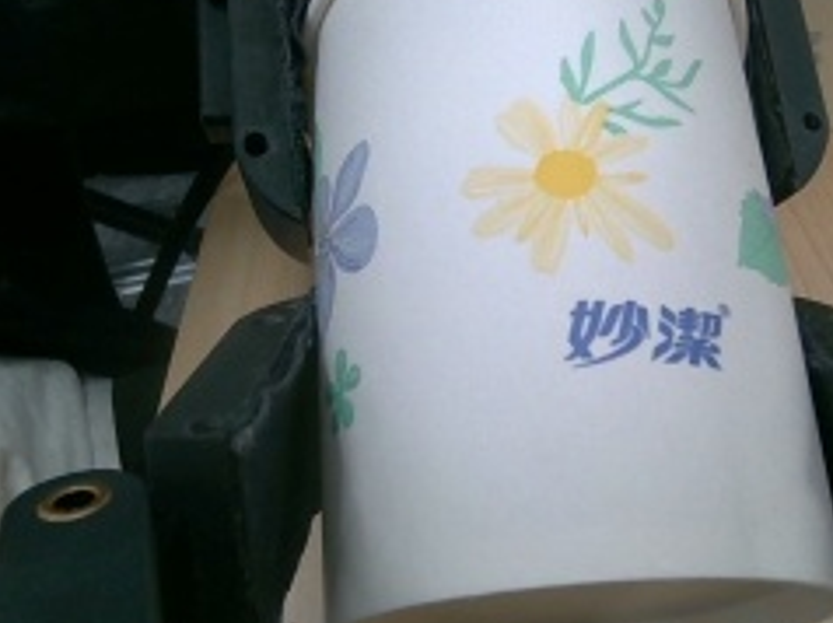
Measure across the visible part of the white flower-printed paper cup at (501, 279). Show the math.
Physical span ≈ 5.0 cm
Endpoints: (317, 286), (786, 270)
Span in the image = √((786 - 317)² + (286 - 270)²) = 469 px
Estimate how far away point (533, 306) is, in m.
0.068
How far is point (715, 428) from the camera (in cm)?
6.6
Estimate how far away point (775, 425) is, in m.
0.070
